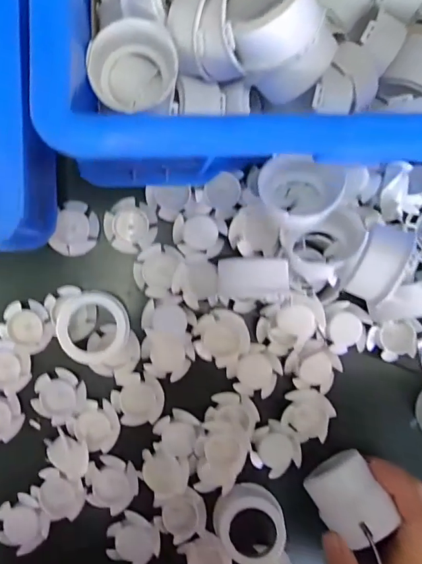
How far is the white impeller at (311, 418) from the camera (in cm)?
34.3
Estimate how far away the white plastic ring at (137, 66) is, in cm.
27.6
